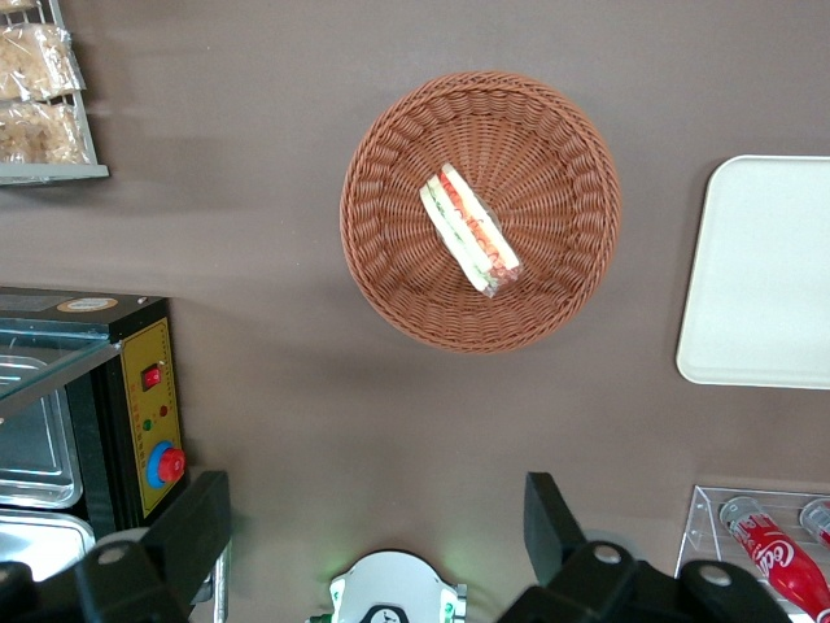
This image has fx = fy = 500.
Operator: Is the sandwich right of the gripper or left of it? Tell me briefly.
Robot: The sandwich? right.
Operator: Quick one: fingertip distance to the basket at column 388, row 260? Tell me briefly.
Robot: My estimate: 44.5 cm.
Operator: How much does the wrist need to advance for the fingertips to be even with the sandwich? Tell me briefly.
Robot: 34.9 cm or so.
Operator: Up or down, and how much, to bring the fingers in line with the sandwich in the wrist camera picture? Tell me briefly.
Robot: Move 8.2 cm up.
